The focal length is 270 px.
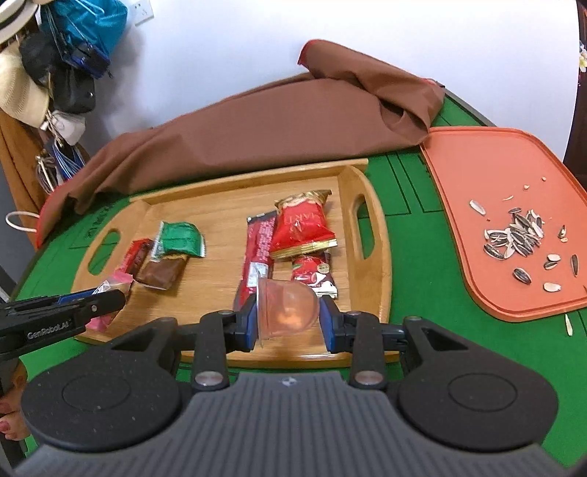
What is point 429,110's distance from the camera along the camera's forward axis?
15.43 inches

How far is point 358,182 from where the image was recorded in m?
0.292

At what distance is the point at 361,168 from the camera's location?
0.341 meters

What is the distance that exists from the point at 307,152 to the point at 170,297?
275 millimetres

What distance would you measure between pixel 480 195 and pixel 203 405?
357 mm

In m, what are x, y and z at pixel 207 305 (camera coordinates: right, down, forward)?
(-0.078, 0.068, 0.245)

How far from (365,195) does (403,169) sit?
131mm

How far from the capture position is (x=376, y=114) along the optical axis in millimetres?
402

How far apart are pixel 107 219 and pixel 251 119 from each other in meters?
0.331

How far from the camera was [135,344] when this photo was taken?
0.072 meters

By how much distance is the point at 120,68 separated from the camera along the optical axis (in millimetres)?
771

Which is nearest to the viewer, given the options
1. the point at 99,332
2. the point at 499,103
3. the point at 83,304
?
the point at 83,304

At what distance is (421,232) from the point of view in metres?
0.268

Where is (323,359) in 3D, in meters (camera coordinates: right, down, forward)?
(0.023, 0.085, 0.171)

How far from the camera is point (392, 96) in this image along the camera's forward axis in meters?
0.428

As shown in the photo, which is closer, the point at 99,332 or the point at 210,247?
the point at 99,332

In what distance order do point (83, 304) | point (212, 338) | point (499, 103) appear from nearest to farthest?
point (212, 338), point (83, 304), point (499, 103)

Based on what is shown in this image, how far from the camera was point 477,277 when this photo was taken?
208 mm

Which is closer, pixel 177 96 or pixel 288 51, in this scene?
pixel 288 51

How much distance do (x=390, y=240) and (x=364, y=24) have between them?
76.2cm

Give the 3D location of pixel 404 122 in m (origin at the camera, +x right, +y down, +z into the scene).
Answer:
(0.187, -0.182, 0.393)

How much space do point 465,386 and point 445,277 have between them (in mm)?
204

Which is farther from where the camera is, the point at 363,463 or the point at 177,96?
the point at 177,96
